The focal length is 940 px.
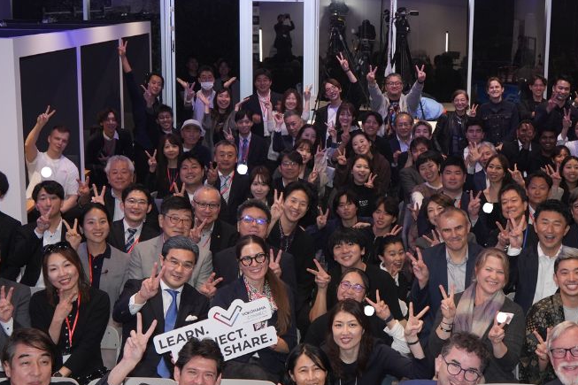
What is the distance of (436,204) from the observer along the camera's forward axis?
20.6ft

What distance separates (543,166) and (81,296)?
5251 millimetres

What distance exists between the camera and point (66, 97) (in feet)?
34.9

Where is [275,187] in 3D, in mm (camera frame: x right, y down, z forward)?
(-115, -46, 8177)

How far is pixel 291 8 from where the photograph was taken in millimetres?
15930

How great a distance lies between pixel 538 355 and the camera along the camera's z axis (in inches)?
184

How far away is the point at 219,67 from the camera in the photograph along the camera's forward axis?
43.9ft

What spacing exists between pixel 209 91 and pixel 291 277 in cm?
656

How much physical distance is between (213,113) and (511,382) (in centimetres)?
748

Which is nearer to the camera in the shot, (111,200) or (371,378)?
(371,378)

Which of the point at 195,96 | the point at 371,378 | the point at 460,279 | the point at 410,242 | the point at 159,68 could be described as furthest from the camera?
the point at 159,68

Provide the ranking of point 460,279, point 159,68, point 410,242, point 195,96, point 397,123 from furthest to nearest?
point 159,68, point 195,96, point 397,123, point 410,242, point 460,279

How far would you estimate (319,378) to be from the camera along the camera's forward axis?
4.00 meters

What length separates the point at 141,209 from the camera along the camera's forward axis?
629cm

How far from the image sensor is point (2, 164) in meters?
8.28

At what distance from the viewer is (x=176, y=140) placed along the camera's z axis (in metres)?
8.79

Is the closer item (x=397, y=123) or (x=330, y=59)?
(x=397, y=123)

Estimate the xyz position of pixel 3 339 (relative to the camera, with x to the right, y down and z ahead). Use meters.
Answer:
(-1.50, 0.77, 4.93)

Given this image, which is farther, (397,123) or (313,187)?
(397,123)

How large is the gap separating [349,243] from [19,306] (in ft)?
6.12

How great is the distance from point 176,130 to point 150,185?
1266 mm

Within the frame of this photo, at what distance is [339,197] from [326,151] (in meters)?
1.94

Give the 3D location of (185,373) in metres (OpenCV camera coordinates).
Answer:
(-0.44, 0.77, 3.96)
